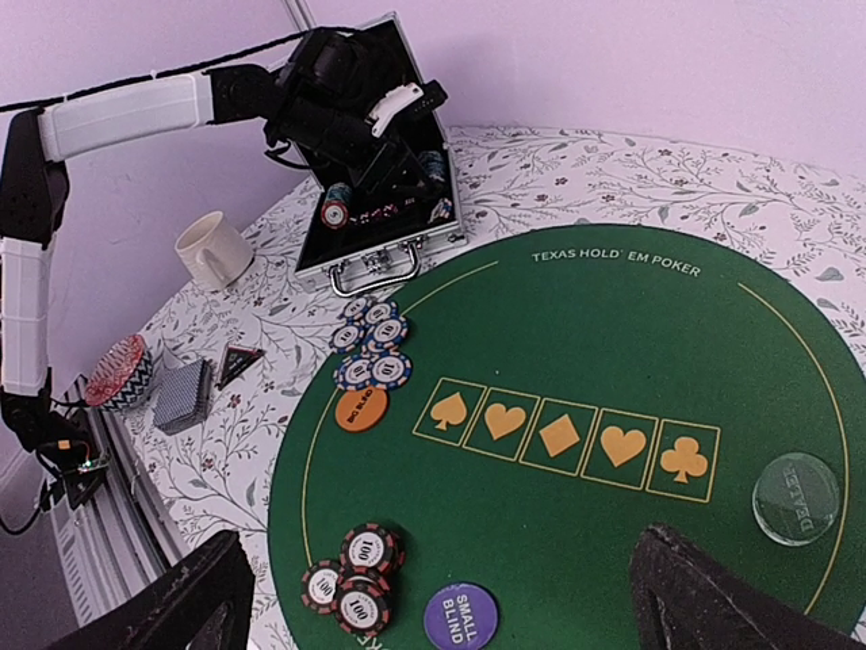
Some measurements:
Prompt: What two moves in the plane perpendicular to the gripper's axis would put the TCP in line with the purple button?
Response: Right: 16 mm / down: 177 mm

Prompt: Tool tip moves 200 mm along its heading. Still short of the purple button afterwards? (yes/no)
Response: No

